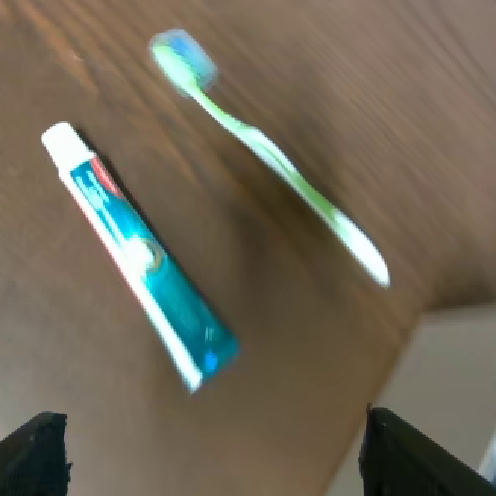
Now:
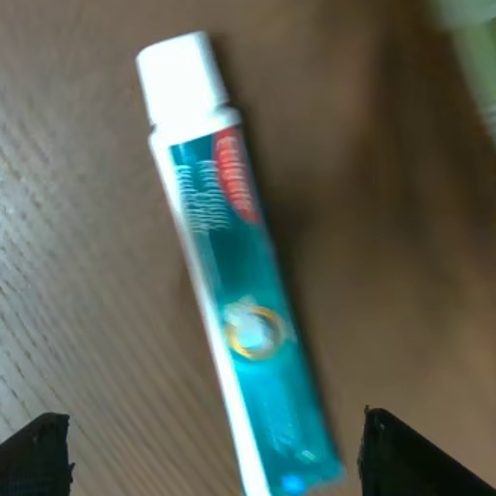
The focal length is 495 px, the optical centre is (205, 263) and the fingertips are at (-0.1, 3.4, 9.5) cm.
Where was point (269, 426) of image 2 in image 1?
[179, 318]
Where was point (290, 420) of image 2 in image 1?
[188, 310]
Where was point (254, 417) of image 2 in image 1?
[167, 313]
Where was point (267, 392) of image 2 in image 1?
[166, 292]
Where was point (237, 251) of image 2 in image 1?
[118, 212]
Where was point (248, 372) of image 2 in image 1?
[151, 281]
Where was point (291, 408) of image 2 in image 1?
[185, 300]
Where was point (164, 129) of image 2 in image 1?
[63, 168]
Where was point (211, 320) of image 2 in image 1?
[119, 259]
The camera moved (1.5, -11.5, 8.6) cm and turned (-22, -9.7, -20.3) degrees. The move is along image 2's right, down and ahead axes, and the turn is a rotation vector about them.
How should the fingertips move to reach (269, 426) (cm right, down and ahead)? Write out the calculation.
Same point in image 1: (179, 318)
Lens distortion: small
With the camera's turn undone = (179, 318) rotated by (22, 9.7, 20.3) degrees = (279, 130)
Disparity in y = 130 - 426 = -296 px
Pixels from centre = 130 - 263 = -133 px
Depth = (focal length * move down - pixels from centre * move ahead) / disparity = (495 * (-11.5) - (-133) * 8.6) / (-296) = (-5692.5 - (-1143.8)) / (-296) = -4548.7 / (-296) = 15.4 cm
Right of the camera = (x - centre x) * depth / focal length = (269 - 205) * 15.4 / 495 = 2.0 cm
Down from the camera = (y - centre y) * depth / focal length = (426 - 263) * 15.4 / 495 = 5.1 cm
Offset = (right, down, depth) - fingertips = (2.0, 5.1, 15.4) - (-0.1, 3.4, 9.5) = (2.1, 1.7, 5.9) cm
Is that point where the fingertips would close? no
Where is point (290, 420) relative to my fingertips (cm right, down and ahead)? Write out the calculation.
Same point in image 1: (188, 310)
Lens distortion: small
With the camera's turn undone = (188, 310) rotated by (22, 9.7, 20.3) degrees = (291, 125)
Disparity in y = 125 - 420 = -295 px
Pixels from centre = 125 - 263 = -138 px
Depth = (focal length * move down - pixels from centre * move ahead) / disparity = (495 * (-11.5) - (-138) * 8.6) / (-295) = (-5692.5 - (-1186.8)) / (-295) = -4505.7 / (-295) = 15.3 cm
Right of the camera = (x - centre x) * depth / focal length = (290 - 205) * 15.3 / 495 = 2.6 cm
Down from the camera = (y - centre y) * depth / focal length = (420 - 263) * 15.3 / 495 = 4.9 cm
Offset = (right, down, depth) - fingertips = (2.6, 4.9, 15.3) - (-0.1, 3.4, 9.5) = (2.7, 1.5, 5.8) cm
Is that point where the fingertips would close? no
